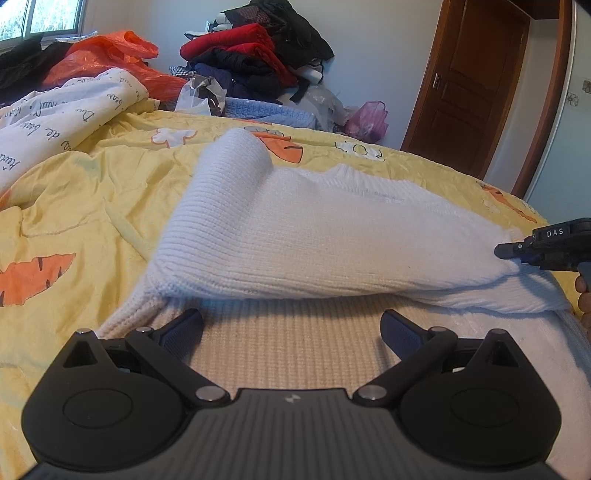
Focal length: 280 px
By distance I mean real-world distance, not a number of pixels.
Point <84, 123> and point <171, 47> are 2207 millimeters apart.
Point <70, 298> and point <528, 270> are 453 millimeters apart.
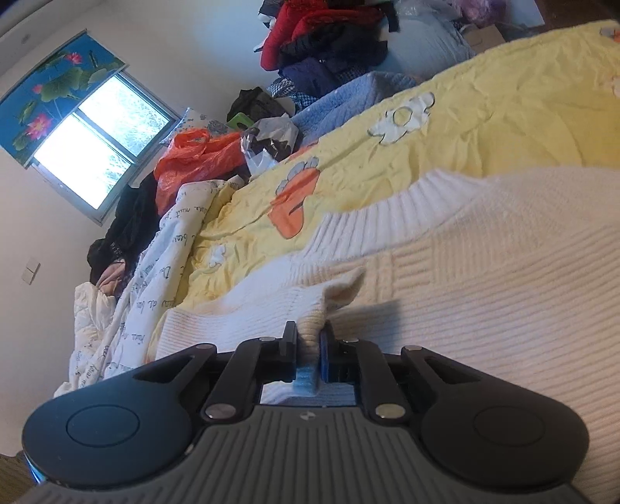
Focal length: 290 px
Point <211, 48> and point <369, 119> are 2410 millimeters apart.
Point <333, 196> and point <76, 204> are 2121 millimeters apart.
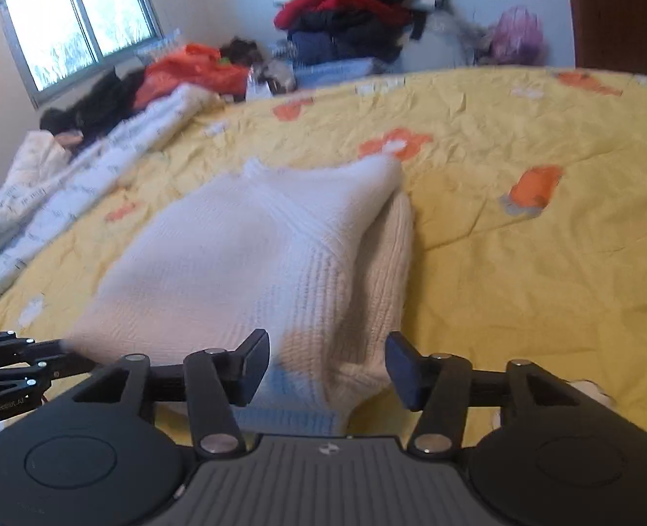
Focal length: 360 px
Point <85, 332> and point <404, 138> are 429 millimeters apart.
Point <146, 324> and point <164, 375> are 160 millimeters apart.
